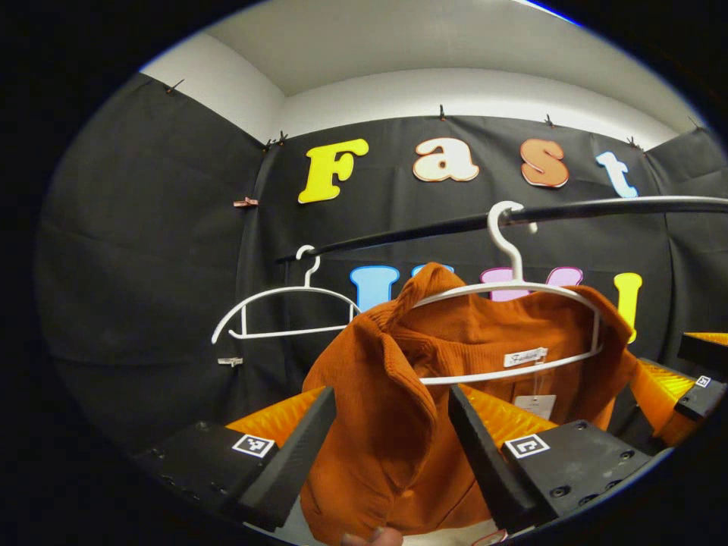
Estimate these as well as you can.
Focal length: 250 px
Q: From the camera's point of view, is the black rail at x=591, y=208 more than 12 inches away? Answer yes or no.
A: no
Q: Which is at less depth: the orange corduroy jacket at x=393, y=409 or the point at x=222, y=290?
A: orange corduroy jacket at x=393, y=409
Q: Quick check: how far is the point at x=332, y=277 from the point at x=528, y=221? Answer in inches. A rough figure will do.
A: 27
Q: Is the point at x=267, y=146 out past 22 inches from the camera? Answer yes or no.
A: yes
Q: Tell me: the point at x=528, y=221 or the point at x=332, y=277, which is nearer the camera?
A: point at x=528, y=221
